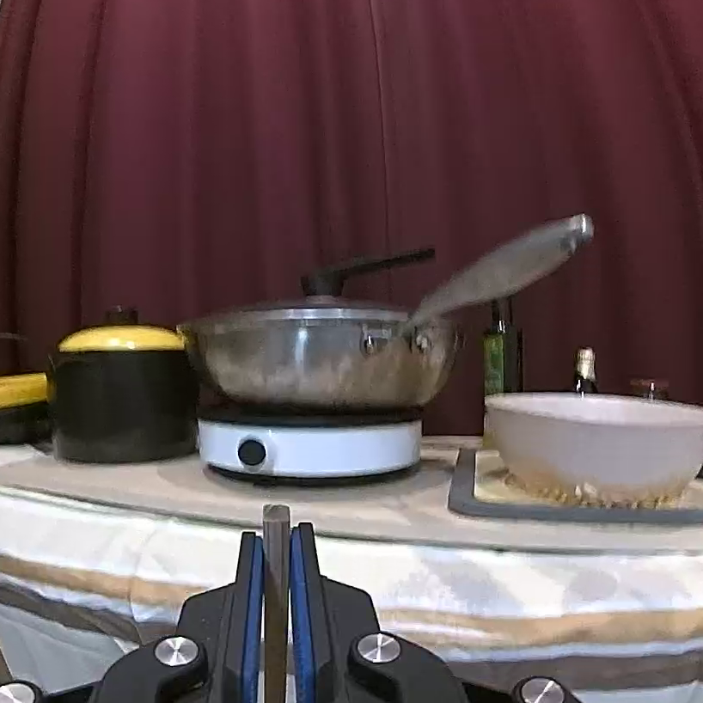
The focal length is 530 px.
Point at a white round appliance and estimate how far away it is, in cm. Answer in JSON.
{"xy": [243, 443], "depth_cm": 49.4}
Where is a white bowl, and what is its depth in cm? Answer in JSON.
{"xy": [572, 447], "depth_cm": 36.1}
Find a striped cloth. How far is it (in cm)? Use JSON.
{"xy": [639, 641], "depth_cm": 27.0}
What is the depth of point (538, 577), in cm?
33.8
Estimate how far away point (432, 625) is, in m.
0.33
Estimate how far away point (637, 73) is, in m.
0.60
